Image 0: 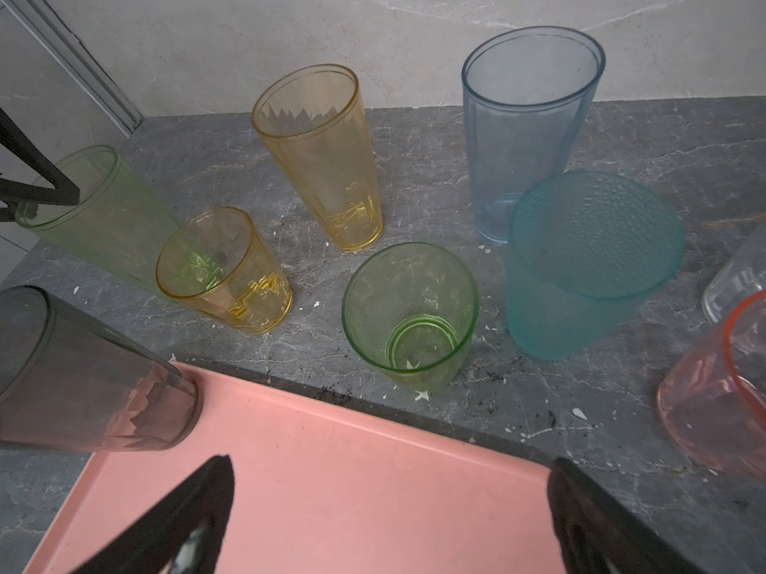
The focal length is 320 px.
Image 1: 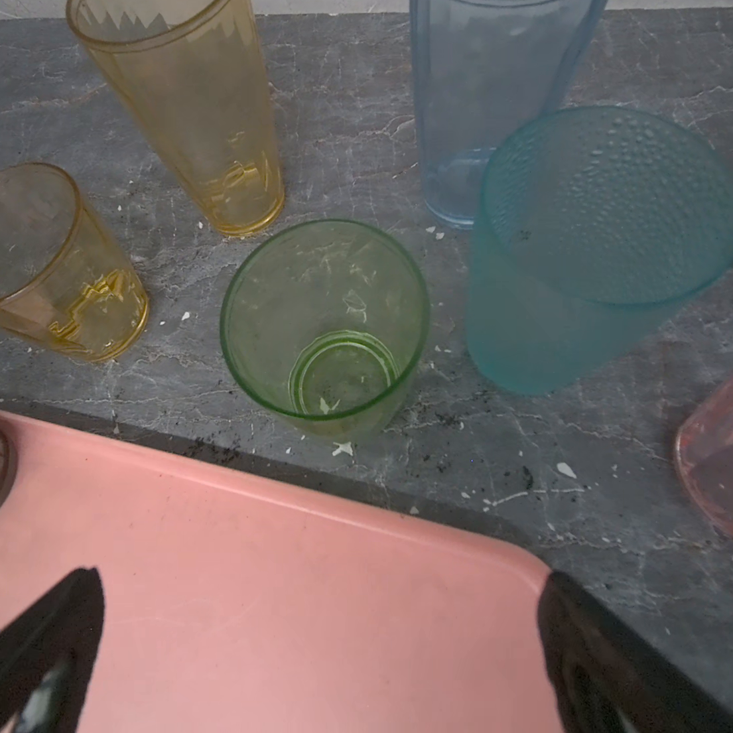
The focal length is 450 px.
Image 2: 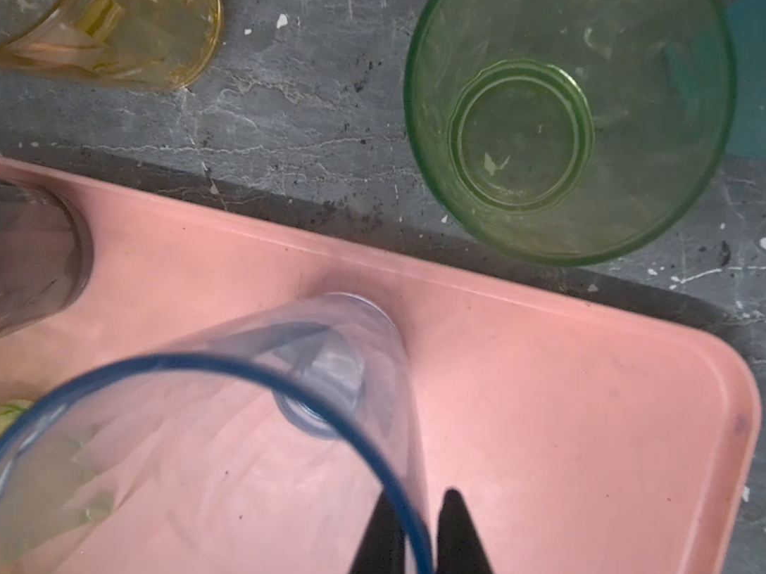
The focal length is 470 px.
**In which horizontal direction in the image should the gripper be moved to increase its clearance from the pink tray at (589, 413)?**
left

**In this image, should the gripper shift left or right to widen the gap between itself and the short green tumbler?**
left

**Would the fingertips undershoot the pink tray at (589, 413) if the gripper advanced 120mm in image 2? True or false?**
false

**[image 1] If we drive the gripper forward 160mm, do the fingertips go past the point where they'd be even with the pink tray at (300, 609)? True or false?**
true

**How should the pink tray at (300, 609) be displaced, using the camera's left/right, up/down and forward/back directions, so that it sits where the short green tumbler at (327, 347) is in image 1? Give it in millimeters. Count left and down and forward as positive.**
[-13, -116, +50]

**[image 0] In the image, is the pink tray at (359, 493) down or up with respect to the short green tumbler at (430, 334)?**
down

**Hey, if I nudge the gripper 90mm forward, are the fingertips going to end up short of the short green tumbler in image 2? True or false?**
true

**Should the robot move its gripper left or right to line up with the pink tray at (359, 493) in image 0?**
left

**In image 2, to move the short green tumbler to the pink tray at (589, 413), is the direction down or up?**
down

